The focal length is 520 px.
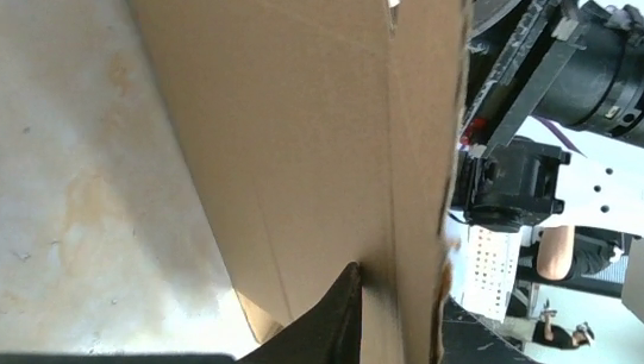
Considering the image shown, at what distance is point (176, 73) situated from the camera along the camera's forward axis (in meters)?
0.20

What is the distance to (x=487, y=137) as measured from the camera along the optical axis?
25.4 cm

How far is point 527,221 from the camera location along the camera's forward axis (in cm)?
46.3

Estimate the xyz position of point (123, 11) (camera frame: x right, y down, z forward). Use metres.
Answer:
(-0.072, -0.062, 0.201)

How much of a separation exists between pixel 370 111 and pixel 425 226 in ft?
0.10

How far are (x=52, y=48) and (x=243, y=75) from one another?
6.6 cm

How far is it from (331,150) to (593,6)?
17.7cm

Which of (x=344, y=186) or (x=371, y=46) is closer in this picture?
(x=371, y=46)

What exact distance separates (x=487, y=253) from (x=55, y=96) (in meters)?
0.99

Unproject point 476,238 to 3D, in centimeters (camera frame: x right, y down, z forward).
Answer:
(33.1, 12.0, 106.2)

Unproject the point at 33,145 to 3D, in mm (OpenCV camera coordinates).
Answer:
(-91, -11, 177)

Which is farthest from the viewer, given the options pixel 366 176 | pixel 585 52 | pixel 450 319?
pixel 585 52

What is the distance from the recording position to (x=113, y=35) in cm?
19.9

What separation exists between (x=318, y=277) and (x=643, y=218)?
15.12 inches

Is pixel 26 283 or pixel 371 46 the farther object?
pixel 26 283

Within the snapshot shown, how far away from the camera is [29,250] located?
0.18 m

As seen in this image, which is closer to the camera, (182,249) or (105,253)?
(105,253)

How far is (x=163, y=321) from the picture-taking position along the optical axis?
0.797ft

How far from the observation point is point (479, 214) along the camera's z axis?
0.47 meters

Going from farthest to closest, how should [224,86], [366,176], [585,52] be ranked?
[585,52], [224,86], [366,176]

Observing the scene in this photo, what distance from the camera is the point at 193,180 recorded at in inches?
9.69

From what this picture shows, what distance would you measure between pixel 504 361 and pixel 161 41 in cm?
16.7

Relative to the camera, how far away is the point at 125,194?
8.40 inches
